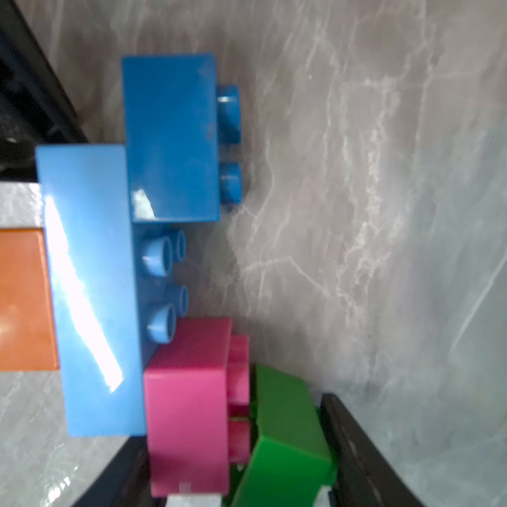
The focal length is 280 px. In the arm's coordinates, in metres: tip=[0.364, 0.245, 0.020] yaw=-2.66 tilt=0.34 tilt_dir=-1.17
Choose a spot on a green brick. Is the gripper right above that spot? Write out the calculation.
Green brick: at (293, 465)
Going straight down, the gripper lands at: (250, 409)
Gap right in the image ≈ 0.010 m
Gap up in the image ≈ 0.004 m
Image right, in the arm's axes = (cos(yaw), sin(yaw)) = (cos(-2.66), sin(-2.66)) = (-0.886, -0.463)
Image up, in the arm's axes = (-sin(yaw), cos(yaw)) = (0.463, -0.886)
Move = gap right * image right + gap up * image up = 0.010 * (-0.886, -0.463) + 0.004 * (0.463, -0.886) = (-0.007, -0.008) m
New position = tip + move = (0.364, 0.245) + (-0.007, -0.008) = (0.357, 0.237) m
Distance to move = sqrt((-0.007)^2 + (-0.008)^2) = 0.011 m
Lined up (within 0.02 m)? 0.011 < 0.02, so yes
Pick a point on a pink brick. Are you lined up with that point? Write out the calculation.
Pink brick: at (191, 375)
Going straight down, the gripper lands at: (250, 409)
Gap right in the image ≈ -0.015 m
Gap up in the image ≈ 0.026 m
Image right, in the arm's axes = (cos(yaw), sin(yaw)) = (cos(-2.66), sin(-2.66)) = (-0.886, -0.463)
Image up, in the arm's axes = (-sin(yaw), cos(yaw)) = (0.463, -0.886)
Move = gap right * image right + gap up * image up = -0.015 * (-0.886, -0.463) + 0.026 * (0.463, -0.886) = (0.025, -0.016) m
New position = tip + move = (0.364, 0.245) + (0.025, -0.016) = (0.389, 0.229) m
Distance to move = sqrt(0.025^2 + (-0.016)^2) = 0.030 m
Lined up (within 0.02 m)? 0.030 >= 0.02, so no
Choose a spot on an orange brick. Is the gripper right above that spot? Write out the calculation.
Orange brick: at (14, 303)
Going straight down, the gripper lands at: (250, 409)
Gap right in the image ≈ -0.054 m
Gap up in the image ≈ 0.042 m
Image right, in the arm's axes = (cos(yaw), sin(yaw)) = (cos(-2.66), sin(-2.66)) = (-0.886, -0.463)
Image up, in the arm's axes = (-sin(yaw), cos(yaw)) = (0.463, -0.886)
Move = gap right * image right + gap up * image up = -0.054 * (-0.886, -0.463) + 0.042 * (0.463, -0.886) = (0.067, -0.012) m
New position = tip + move = (0.364, 0.245) + (0.067, -0.012) = (0.431, 0.233) m
Distance to move = sqrt(0.067^2 + (-0.012)^2) = 0.068 m
Lined up (within 0.02 m)? 0.068 >= 0.02, so no
